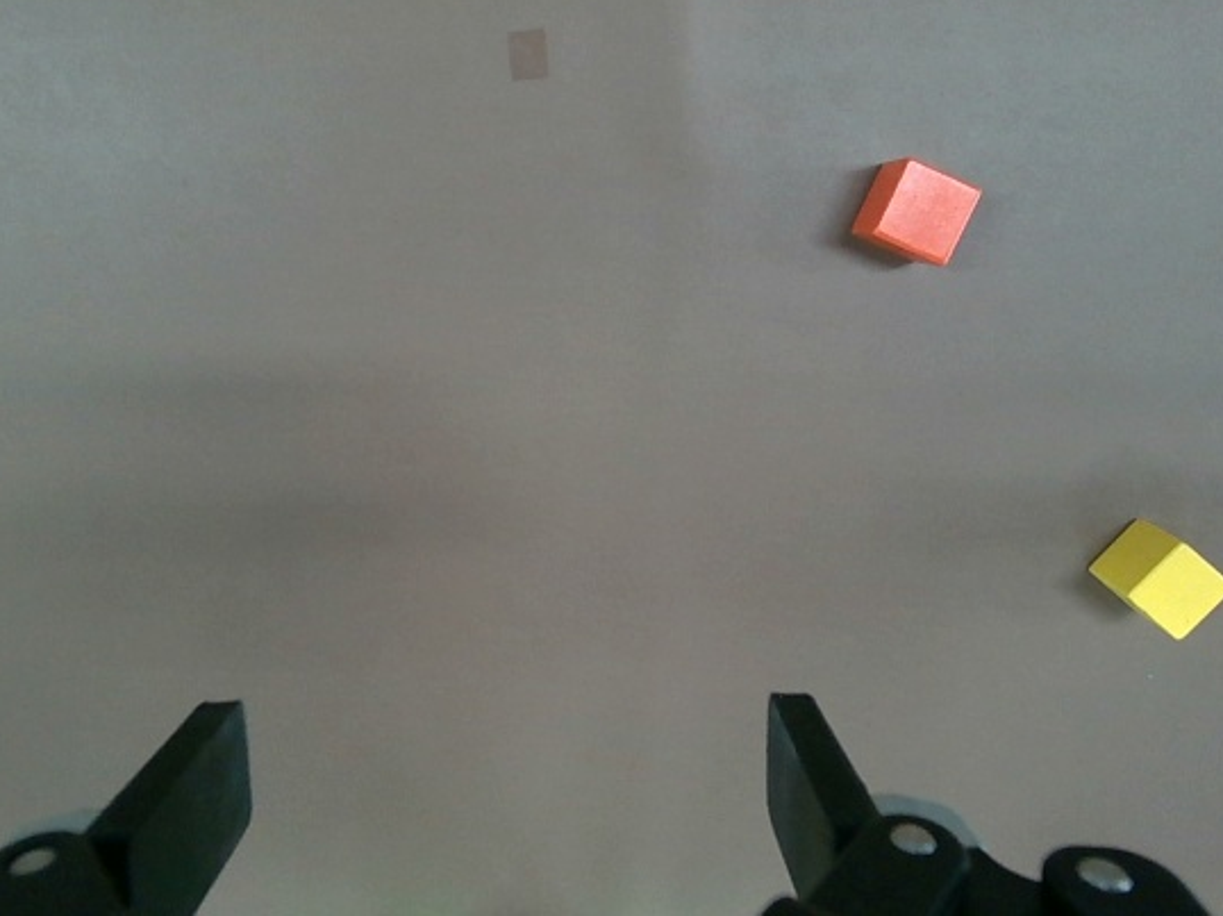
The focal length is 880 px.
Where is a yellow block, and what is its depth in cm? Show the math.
Location: (1149, 569)
Edge pixels: (1137, 608), (1187, 546)
Size in pixels = sqrt((1187 - 1137)^2 + (608 - 546)^2) = 80 px
Actual size: about 5.0 cm
Depth = focal length * actual size / size in pixels = 880 * 5.0 / 80 = 55.0 cm
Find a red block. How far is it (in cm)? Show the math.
Location: (917, 210)
Edge pixels: (871, 190), (962, 233)
Size in pixels = sqrt((962 - 871)^2 + (233 - 190)^2) = 101 px
Actual size: about 5.9 cm
Depth = focal length * actual size / size in pixels = 880 * 5.9 / 101 = 51.4 cm
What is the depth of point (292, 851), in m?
0.652
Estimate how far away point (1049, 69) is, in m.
0.549
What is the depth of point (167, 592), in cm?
61.5
